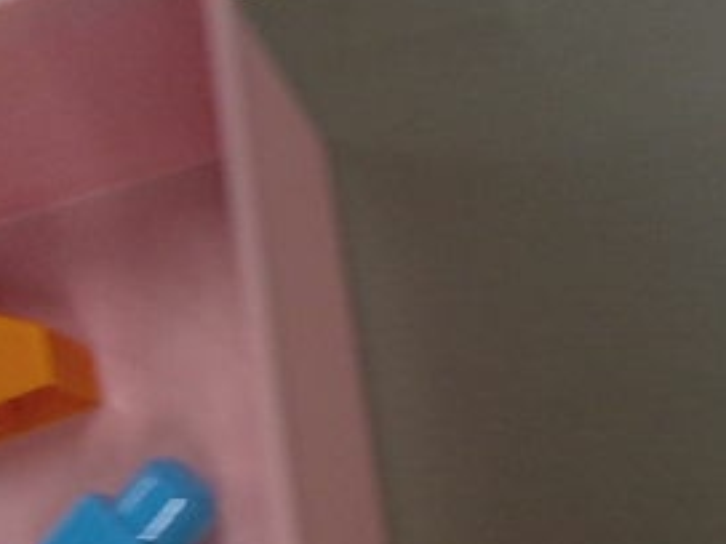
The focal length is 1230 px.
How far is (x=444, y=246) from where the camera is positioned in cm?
37.5

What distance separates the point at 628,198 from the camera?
36.1 cm

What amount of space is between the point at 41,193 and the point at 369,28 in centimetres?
11.9

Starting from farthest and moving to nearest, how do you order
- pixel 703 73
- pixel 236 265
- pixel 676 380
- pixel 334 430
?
pixel 236 265 → pixel 703 73 → pixel 676 380 → pixel 334 430

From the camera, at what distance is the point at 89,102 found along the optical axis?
366mm

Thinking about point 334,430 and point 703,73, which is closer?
point 334,430

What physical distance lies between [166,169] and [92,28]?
0.260 ft

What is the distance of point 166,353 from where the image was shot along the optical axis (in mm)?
392

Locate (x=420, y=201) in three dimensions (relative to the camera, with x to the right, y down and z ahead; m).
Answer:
(0.018, -0.022, 0.382)

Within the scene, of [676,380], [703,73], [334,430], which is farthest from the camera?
[703,73]

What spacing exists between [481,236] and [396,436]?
0.065m

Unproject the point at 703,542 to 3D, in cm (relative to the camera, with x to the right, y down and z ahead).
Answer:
(9.3, 7.4, 32.7)

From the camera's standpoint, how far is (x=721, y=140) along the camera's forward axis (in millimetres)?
358

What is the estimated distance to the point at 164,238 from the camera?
404 mm

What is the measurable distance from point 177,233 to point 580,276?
0.430 ft

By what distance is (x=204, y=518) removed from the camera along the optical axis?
1.202 ft

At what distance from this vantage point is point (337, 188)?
392 mm

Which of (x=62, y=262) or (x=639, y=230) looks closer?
(x=639, y=230)

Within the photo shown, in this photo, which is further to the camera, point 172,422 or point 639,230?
point 172,422

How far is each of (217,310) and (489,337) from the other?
0.088m

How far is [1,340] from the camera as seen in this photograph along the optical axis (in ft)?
1.225

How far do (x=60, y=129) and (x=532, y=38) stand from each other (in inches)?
5.71

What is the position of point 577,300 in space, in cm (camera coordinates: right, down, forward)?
(6.3, 0.8, 35.7)
